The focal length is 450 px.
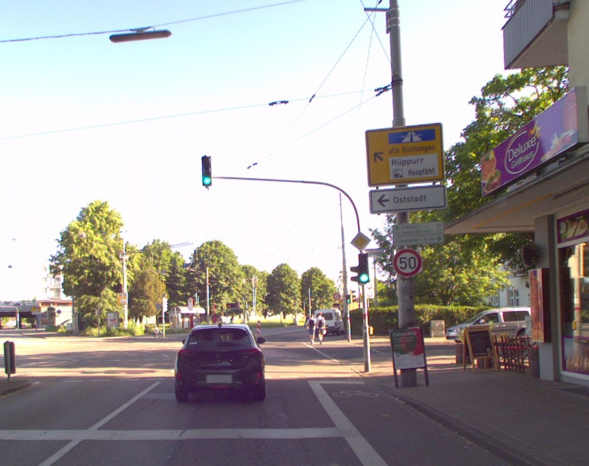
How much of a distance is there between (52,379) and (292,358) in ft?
27.8

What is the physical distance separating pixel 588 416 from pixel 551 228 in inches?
172

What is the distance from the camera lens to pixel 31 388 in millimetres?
9086

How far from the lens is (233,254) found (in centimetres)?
7611

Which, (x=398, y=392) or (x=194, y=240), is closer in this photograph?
(x=398, y=392)

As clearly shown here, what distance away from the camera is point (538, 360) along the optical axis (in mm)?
9656

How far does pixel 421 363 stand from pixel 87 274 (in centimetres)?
4294

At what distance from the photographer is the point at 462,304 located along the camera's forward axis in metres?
31.5

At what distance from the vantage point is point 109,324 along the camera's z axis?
4475 cm

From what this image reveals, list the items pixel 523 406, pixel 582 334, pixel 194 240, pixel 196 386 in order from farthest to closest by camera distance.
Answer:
1. pixel 194 240
2. pixel 582 334
3. pixel 196 386
4. pixel 523 406

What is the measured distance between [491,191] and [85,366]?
40.9 feet

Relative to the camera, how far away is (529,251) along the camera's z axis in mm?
9620

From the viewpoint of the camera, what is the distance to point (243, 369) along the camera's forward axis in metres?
7.48

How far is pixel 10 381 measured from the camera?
30.5ft

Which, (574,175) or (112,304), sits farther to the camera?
(112,304)

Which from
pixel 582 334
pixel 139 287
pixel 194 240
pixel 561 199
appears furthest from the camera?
pixel 139 287

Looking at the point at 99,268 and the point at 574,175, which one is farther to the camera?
the point at 99,268

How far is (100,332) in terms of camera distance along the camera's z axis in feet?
154

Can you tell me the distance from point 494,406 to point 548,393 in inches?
54.7

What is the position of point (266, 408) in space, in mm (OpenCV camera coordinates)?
(-502, 2938, 7298)

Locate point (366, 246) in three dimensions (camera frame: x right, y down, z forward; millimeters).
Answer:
(1887, 431, 12881)

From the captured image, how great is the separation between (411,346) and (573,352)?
14.1 meters

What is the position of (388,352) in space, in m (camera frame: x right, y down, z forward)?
(3.93, 5.10, 19.45)
